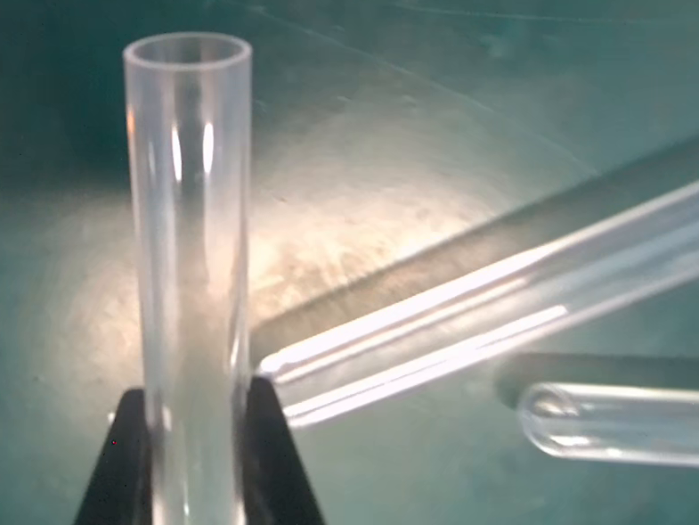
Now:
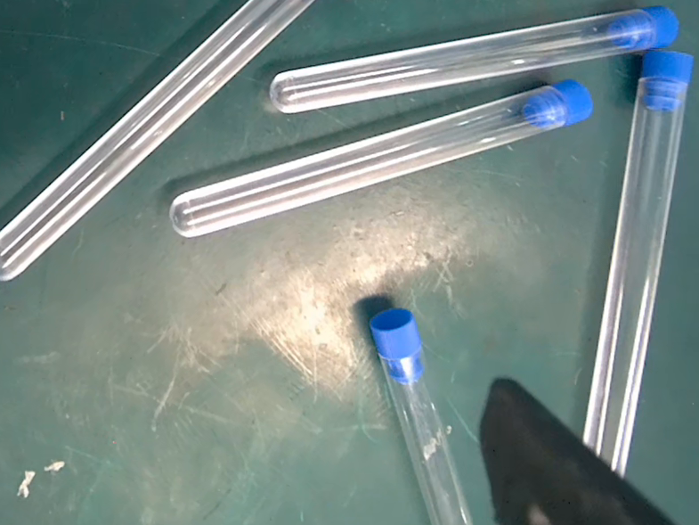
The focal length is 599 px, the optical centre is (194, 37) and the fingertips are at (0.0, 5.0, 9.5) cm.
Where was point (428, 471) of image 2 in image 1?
out of view
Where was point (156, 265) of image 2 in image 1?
[462, 451]
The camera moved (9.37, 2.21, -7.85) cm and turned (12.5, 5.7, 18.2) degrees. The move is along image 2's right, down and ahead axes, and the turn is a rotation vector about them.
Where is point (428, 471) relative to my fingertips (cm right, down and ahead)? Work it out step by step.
In image 1: out of view, so can't triangulate
Estimated depth ≈ 21.9 cm
Right of the camera ≈ 8.6 cm
Down from the camera ≈ 14.8 cm
Offset = (right, down, depth) − fingertips = (8.6, 14.8, 21.9) − (0.0, 5.0, 9.5) = (8.6, 9.8, 12.4) cm
Would the fingertips close on that exact spot? no
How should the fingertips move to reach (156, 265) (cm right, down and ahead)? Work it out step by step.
In image 1: (462, 451)
Lens distortion: small
Corrected for the turn = (462, 451) rotated by (-12.5, -5.7, -18.2) degrees = (584, 529)
Shift in x = 584 − 156 = 428 px
Pixels from centre = 584 − 194 = 390 px
Depth = (focal length × move right − pixels from centre × move ahead) / shift = (599 × 9.37 − 390 × (-7.85)) / 428 = (5612.63 − (-3061.5)) / 428 = 8674.13 / 428 = 20.3 cm
Right of the camera ≈ -1.3 cm
Down from the camera ≈ 7.2 cm
Offset = (right, down, depth) − fingertips = (-1.3, 7.2, 20.3) − (0.0, 5.0, 9.5) = (-1.3, 2.2, 10.8) cm
Would the fingertips close on that exact spot? no
